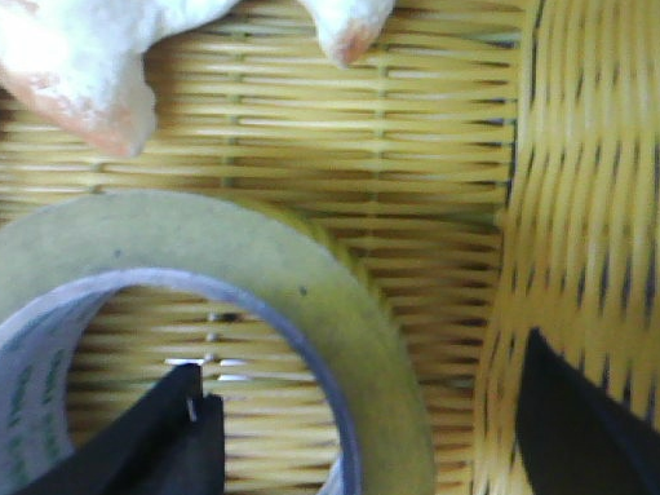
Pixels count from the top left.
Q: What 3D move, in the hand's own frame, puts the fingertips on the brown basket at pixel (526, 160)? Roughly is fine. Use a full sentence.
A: In gripper coordinates, the offset from the fingertips to the brown basket at pixel (526, 160) is 4 centimetres right, 3 centimetres up and 6 centimetres forward.
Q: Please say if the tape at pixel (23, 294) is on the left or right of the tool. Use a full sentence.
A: To grasp the tape at pixel (23, 294), the jaws have to slide left.
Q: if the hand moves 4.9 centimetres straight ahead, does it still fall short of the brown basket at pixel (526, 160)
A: Yes
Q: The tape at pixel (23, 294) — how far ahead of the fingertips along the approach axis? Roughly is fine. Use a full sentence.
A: The tape at pixel (23, 294) lies ahead of the gripper tips, along the gripper axis, by 1 centimetre.
